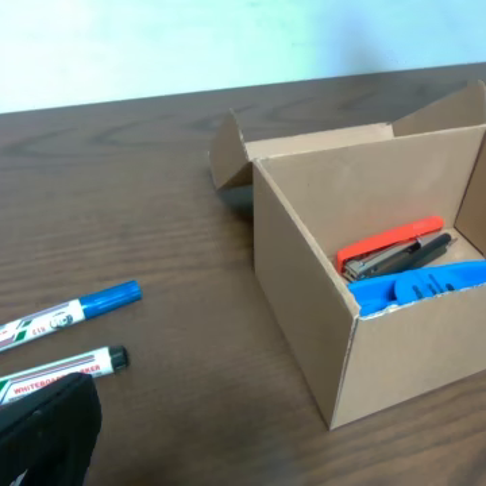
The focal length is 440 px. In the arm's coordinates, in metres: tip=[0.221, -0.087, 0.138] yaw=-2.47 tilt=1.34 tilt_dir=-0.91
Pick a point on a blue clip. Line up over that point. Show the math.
Blue clip: at (419, 284)
Spot straight below the gripper: below the picture
Offset right in the picture: about 0.089 m
Offset up in the picture: about 0.159 m
Picture right, in the arm's axes = (cos(yaw), sin(yaw)) = (cos(-2.47), sin(-2.47)) = (-0.783, -0.622)
Picture up, in the arm's axes = (-sin(yaw), cos(yaw)) = (0.622, -0.783)
Move = offset right * picture right + offset up * picture up = 0.089 * (-0.783, -0.622) + 0.159 * (0.622, -0.783) = (0.029, -0.180) m
Target = tip + move = (0.221, -0.087) + (0.029, -0.180) = (0.250, -0.267) m
Distance to move = sqrt(0.029^2 + (-0.180)^2) = 0.182 m
Lined up before moving (within 0.02 m)? 0.182 >= 0.02, so no
